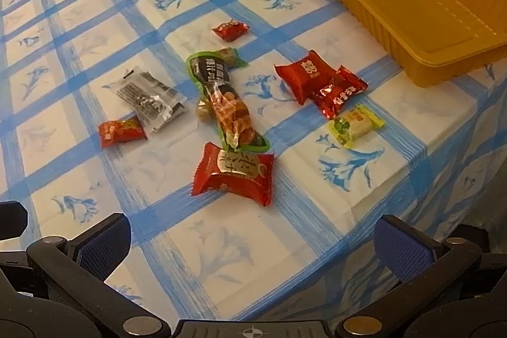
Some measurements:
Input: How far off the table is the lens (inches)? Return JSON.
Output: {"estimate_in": 10.8}
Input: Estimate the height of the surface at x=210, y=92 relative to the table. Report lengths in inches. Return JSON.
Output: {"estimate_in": 1.3}
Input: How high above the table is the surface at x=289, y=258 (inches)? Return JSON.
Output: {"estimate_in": 0.0}
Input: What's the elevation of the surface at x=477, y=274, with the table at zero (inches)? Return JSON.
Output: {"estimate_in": 7.5}
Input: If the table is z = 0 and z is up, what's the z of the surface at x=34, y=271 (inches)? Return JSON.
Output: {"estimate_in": 8.1}
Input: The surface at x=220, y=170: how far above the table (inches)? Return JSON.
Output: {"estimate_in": 1.3}
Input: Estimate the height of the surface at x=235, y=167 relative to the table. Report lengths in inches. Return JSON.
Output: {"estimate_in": 1.1}
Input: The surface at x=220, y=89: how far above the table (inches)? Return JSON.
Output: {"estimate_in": 1.3}
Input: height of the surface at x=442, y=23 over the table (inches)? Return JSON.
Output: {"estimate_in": 0.0}
